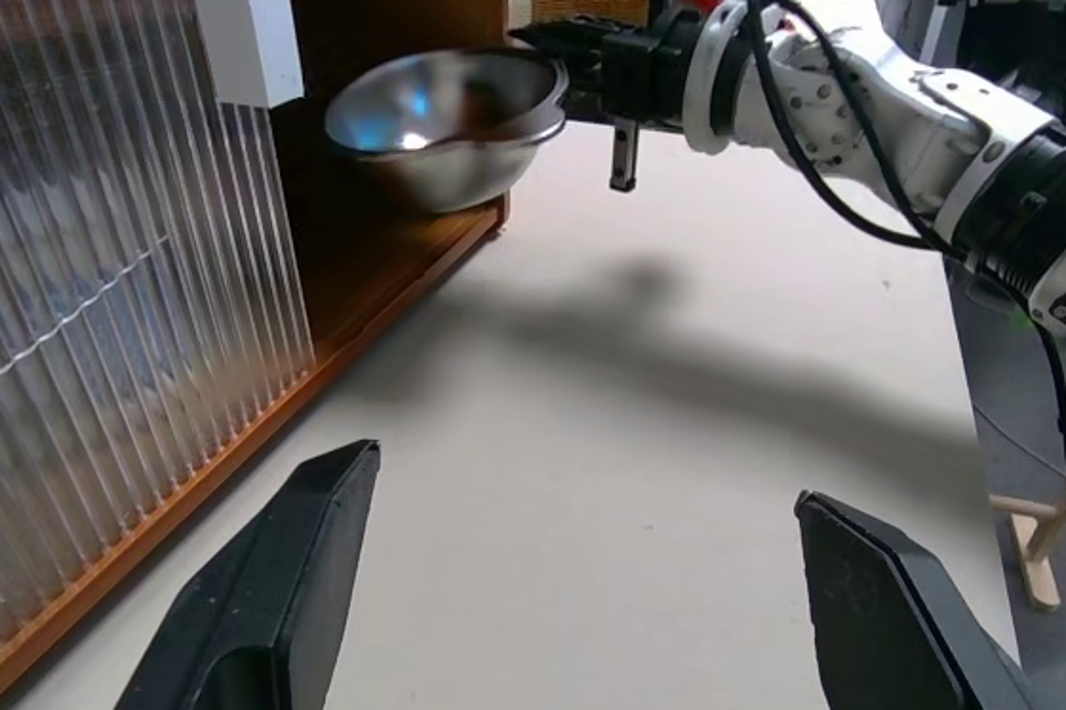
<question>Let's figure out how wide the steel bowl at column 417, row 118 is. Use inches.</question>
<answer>4.2 inches</answer>
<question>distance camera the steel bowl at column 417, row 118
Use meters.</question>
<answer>0.373 meters</answer>
